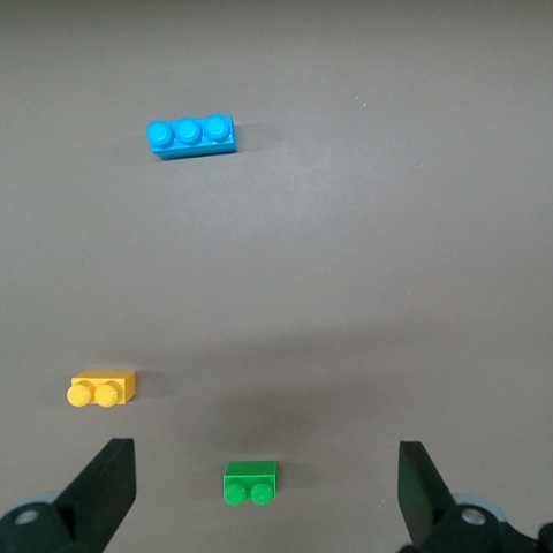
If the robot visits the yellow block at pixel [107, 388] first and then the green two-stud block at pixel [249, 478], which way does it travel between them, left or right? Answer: Right
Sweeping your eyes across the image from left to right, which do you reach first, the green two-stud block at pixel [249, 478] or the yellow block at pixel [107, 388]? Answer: The yellow block
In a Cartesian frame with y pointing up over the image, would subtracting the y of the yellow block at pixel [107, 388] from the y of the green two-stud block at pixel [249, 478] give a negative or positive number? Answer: Negative
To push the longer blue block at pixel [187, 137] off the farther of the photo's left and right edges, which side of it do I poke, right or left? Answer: Left
